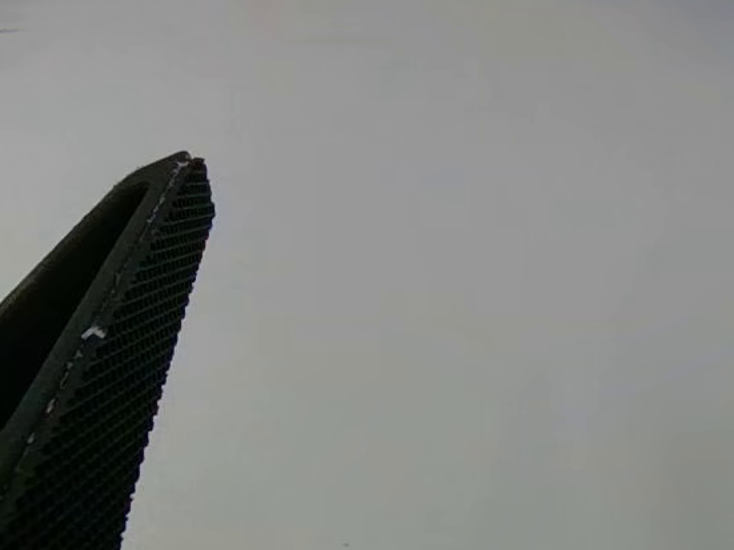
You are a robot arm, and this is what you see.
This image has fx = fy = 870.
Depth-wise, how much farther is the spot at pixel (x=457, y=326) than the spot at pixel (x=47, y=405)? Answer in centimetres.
About 20.3 centimeters
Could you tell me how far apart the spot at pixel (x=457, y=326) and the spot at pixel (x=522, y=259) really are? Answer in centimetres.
About 4.0 centimeters
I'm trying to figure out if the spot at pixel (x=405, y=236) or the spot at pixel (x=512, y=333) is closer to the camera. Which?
The spot at pixel (x=512, y=333)
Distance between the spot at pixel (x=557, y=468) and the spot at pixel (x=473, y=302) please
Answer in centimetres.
About 7.1 centimeters
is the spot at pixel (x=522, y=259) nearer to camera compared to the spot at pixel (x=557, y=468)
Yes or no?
No
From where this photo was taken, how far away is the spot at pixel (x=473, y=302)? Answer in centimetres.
About 29.6 centimeters
